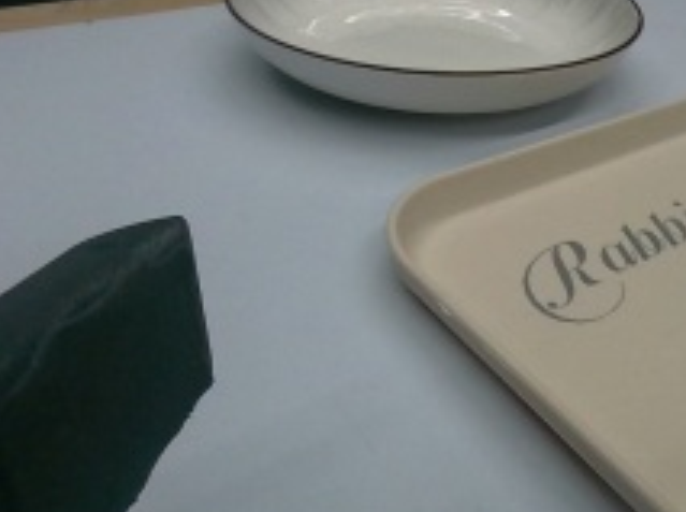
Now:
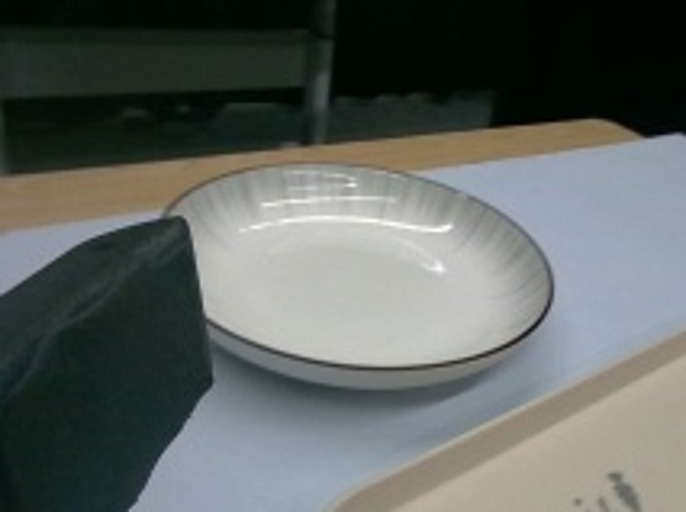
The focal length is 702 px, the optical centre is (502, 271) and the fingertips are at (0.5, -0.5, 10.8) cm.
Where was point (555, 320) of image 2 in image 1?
[647, 70]
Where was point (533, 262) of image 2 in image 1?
[620, 5]
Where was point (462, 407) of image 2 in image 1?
[549, 130]
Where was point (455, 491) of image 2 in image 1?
[544, 192]
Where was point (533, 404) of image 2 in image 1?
[621, 119]
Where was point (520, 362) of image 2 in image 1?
[610, 100]
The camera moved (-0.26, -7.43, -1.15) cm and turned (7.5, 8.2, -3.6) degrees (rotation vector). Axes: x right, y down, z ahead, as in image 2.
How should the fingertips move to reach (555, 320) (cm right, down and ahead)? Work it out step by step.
Match in image 1: (647, 70)
Lens distortion: small
With the camera's turn undone = (647, 70) rotated by (-7.5, -8.2, 3.6) degrees = (551, 175)
Disparity in y = 175 - 320 = -145 px
Pixels from centre = 175 - 271 = -96 px
Depth = (focal length * move down - pixels from centre * move ahead) / disparity = (702 * (-7.43) - (-96) * (-1.15)) / (-145) = (-5215.86 - 110.4) / (-145) = -5326.26 / (-145) = 36.7 cm
Right of the camera = (x - centre x) * depth / focal length = (555 - 502) * 36.7 / 702 = 2.8 cm
Down from the camera = (y - centre y) * depth / focal length = (320 - 271) * 36.7 / 702 = 2.6 cm
From the fingertips = (right, down, depth) - fingertips = (2.8, 2.6, 36.7) - (0.5, -0.5, 10.8) = (2.3, 3.1, 25.9) cm
If I closed now, would that point be between the fingertips? no
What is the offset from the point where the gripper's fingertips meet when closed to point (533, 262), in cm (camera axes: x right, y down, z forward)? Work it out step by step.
Match in image 1: (620, 5)
Lens distortion: small
With the camera's turn undone = (620, 5) rotated by (-7.5, -8.2, 3.6) degrees = (529, 113)
Disparity in y = 113 - 262 = -149 px
Pixels from centre = 113 - 271 = -158 px
Depth = (focal length * move down - pixels from centre * move ahead) / disparity = (702 * (-7.43) - (-158) * (-1.15)) / (-149) = (-5215.86 - 181.7) / (-149) = -5397.56 / (-149) = 36.2 cm
Right of the camera = (x - centre x) * depth / focal length = (533 - 502) * 36.2 / 702 = 1.6 cm
Down from the camera = (y - centre y) * depth / focal length = (262 - 271) * 36.2 / 702 = -0.5 cm
From the fingertips = (right, down, depth) - fingertips = (1.6, -0.5, 36.2) - (0.5, -0.5, 10.8) = (1.1, 0.0, 25.4) cm
If I closed now, would that point be between the fingertips? no
